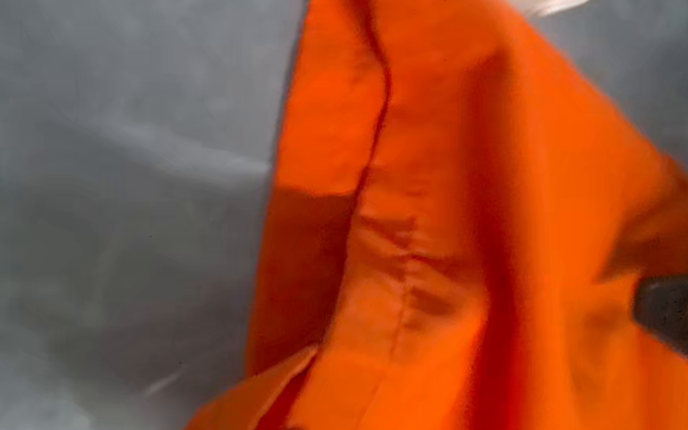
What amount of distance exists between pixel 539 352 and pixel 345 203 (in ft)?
0.220

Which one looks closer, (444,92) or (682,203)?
(444,92)

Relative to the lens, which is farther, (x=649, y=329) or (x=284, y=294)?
(x=649, y=329)

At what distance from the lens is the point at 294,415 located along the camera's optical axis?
0.139 m

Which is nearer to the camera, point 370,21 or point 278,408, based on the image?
point 278,408

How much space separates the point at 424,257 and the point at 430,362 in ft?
0.091

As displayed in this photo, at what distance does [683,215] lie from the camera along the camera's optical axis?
0.246 meters

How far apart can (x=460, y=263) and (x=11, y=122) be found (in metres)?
0.132

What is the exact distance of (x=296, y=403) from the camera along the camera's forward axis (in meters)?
0.140

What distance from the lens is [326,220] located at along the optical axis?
0.543 ft

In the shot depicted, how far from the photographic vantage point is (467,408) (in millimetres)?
172

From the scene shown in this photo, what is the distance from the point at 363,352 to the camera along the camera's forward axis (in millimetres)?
151

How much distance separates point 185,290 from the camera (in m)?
0.146

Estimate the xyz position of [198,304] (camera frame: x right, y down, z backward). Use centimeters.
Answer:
(-4.2, 2.4, -14.8)

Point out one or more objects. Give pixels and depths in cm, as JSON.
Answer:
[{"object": "orange shorts", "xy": [522, 376], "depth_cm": 17.0}]

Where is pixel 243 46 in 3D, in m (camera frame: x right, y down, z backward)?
(-0.032, -0.049, -0.161)

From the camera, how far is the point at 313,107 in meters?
0.169
